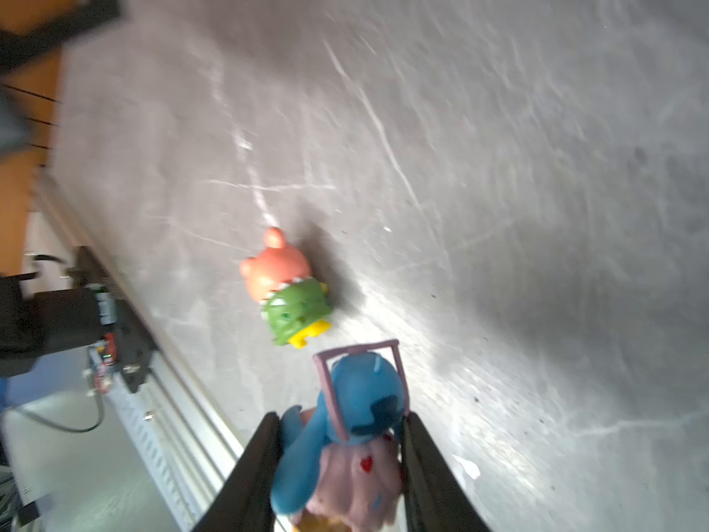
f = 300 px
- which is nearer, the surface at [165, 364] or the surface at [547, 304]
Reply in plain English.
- The nearer one is the surface at [547, 304].
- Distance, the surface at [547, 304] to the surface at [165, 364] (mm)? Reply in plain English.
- Best guess: 339 mm.
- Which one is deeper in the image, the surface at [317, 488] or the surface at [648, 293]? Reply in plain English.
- It would be the surface at [648, 293].
